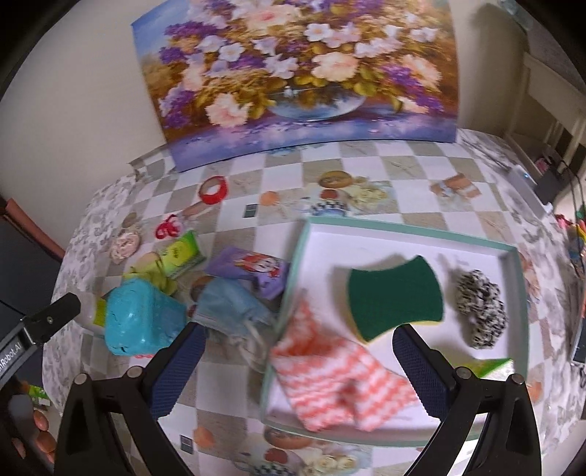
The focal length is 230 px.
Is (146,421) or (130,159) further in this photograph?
(130,159)

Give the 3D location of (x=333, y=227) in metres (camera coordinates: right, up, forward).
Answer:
(0.044, 0.037, 0.267)

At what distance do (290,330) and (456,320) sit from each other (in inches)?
7.23

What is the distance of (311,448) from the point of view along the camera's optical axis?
169 mm

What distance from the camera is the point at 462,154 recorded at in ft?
1.015

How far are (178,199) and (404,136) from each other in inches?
17.40

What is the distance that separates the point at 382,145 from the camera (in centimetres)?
34.5

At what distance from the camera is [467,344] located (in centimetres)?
18.3

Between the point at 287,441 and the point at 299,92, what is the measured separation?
1.594 ft

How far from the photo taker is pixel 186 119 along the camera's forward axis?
0.334 m

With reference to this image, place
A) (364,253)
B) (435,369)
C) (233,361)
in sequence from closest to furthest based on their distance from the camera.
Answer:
(435,369)
(233,361)
(364,253)

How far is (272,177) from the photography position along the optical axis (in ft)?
1.140

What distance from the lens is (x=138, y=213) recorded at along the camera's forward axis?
1.285 feet

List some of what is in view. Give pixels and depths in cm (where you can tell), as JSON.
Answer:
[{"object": "blue face mask", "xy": [230, 305], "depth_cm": 22.7}, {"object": "teal squishy block", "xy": [141, 320], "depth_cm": 17.6}, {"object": "purple pouch", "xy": [256, 269], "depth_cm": 23.0}, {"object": "green-edged packet", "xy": [490, 366]}, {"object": "flower painting", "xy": [304, 73], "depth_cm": 27.8}, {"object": "leopard-print scrunchie", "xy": [481, 309], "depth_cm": 16.8}]

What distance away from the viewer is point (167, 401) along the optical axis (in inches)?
2.48

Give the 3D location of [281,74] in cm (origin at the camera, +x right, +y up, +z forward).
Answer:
(-2.5, 30.3, 28.0)

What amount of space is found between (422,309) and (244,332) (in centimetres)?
18.1

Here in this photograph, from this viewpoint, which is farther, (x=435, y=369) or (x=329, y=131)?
(x=329, y=131)
